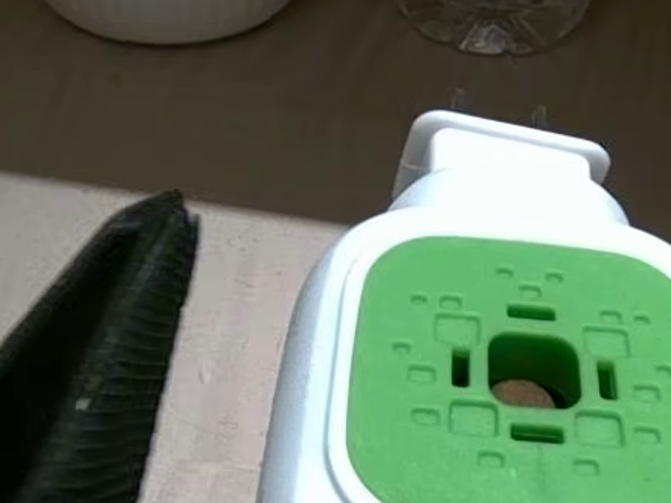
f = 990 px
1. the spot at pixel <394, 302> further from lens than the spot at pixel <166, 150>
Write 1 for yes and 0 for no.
0
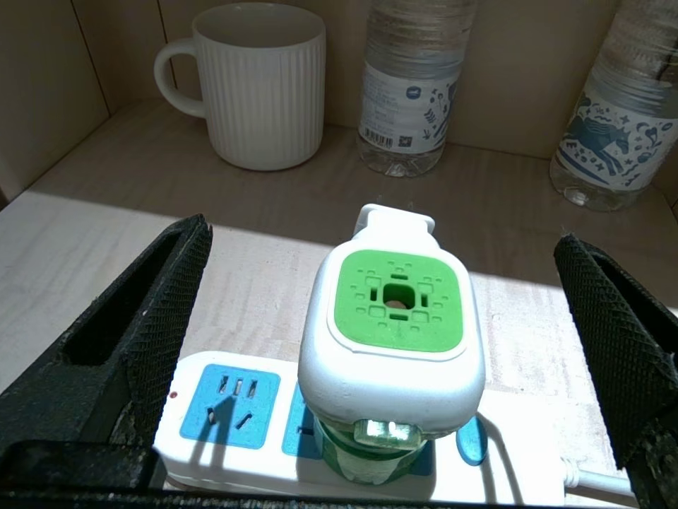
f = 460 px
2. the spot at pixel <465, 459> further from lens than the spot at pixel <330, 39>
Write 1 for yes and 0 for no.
0
